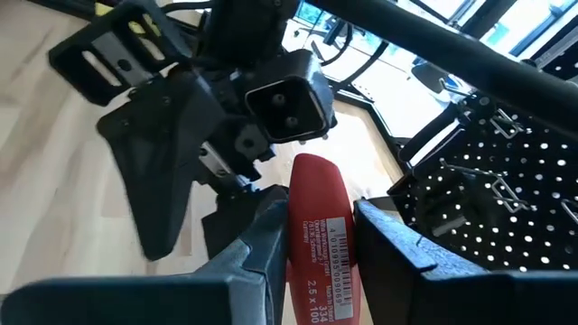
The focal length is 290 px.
Input: what depth is point x=321, y=145 at
Report lengths in centimetres. Roughly is fine. Digits only.
Output: 55
Input: distance camera point x=489, y=118
Report lengths in centimetres. Roughly is fine. Digits only.
Output: 38
Input: Need depth of point x=279, y=208 from the camera. Report lengths in centimetres. Roughly is fine. Digits only.
Output: 10
Input: How far is point x=87, y=264 from where the picture was taken (centimetres)? Roughly is fine. Digits only.
Output: 25
